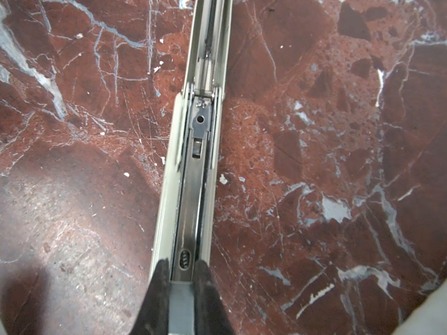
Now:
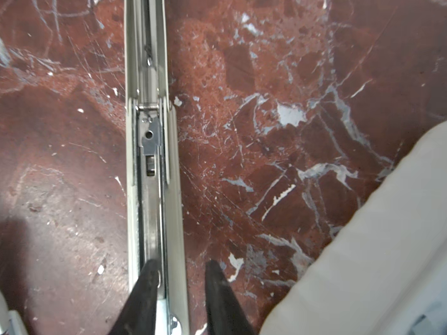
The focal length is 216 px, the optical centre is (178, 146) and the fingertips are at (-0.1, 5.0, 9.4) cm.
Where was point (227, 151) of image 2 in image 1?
[268, 238]
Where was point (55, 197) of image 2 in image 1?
[88, 260]
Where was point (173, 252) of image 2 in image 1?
out of view
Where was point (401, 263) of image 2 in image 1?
out of view
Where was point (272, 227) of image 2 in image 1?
[306, 328]
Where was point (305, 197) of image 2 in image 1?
[344, 300]
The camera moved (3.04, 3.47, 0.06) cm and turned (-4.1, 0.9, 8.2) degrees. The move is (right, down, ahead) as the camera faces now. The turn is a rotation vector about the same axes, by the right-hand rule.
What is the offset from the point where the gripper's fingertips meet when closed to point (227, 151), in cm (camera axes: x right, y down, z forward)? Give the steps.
In image 1: (268, 238)
Lens distortion: small, but non-square pixels can throw off triangulation
Depth ≈ 14.6 cm
Right of the camera = (x - centre x) * depth / focal length = (227 - 178) * 14.6 / 216 = 3.3 cm
Down from the camera = (y - centre y) * depth / focal length = (151 - 146) * 14.6 / 216 = 0.3 cm
Offset = (right, down, depth) - fingertips = (3.3, 0.3, 14.6) - (-0.1, 5.0, 9.4) = (3.4, -4.7, 5.2) cm
Would the fingertips close on that exact spot? no
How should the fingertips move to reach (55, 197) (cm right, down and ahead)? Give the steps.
In image 1: (88, 260)
Lens distortion: small
With the camera's turn undone = (88, 260) rotated by (4.1, -0.9, -8.2) degrees = (103, 253)
Disparity in y = 253 - 197 = 56 px
Pixels from centre = 253 - 146 = 107 px
Depth = (focal length * move down - pixels from centre * move ahead) / disparity = (216 * 3.47 - 107 * 0.06) / 56 = (749.52 - 6.42) / 56 = 743.1 / 56 = 13.3 cm
Right of the camera ≈ -7.6 cm
Down from the camera ≈ 2.9 cm
Offset = (right, down, depth) - fingertips = (-7.6, 2.9, 13.3) - (-0.1, 5.0, 9.4) = (-7.5, -2.1, 3.9) cm
Would the fingertips close on that exact spot? no
